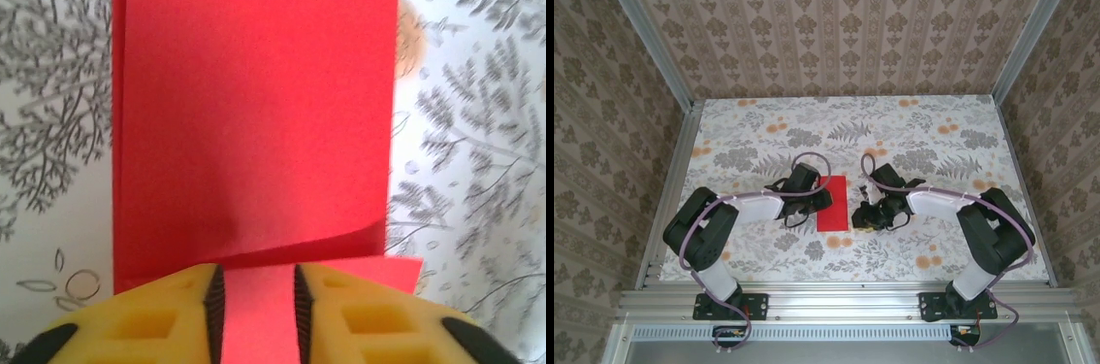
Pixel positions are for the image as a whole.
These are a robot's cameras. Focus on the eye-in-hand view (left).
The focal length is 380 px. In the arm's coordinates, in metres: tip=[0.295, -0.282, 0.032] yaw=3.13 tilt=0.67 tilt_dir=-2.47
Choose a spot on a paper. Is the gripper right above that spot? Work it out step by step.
Paper: at (249, 102)
Going straight down, the gripper lands at: (229, 259)
Offset right in the image ≈ 0.006 m
Offset up in the image ≈ 0.045 m
Image right, in the arm's axes = (cos(yaw), sin(yaw)) = (cos(3.13), sin(3.13)) = (-1.000, 0.012)
Image up, in the arm's axes = (-sin(yaw), cos(yaw)) = (-0.012, -1.000)
Move = offset right × image right + offset up × image up = 0.006 × (-1.000, 0.012) + 0.045 × (-0.012, -1.000) = (-0.007, -0.045) m
Goal = tip + move = (0.295, -0.282) + (-0.007, -0.045) = (0.288, -0.327) m
Length of the move = √((-0.007)² + (-0.045)²) = 0.046 m
Lined up (within 0.02 m)? 0.046 ≥ 0.02, so no
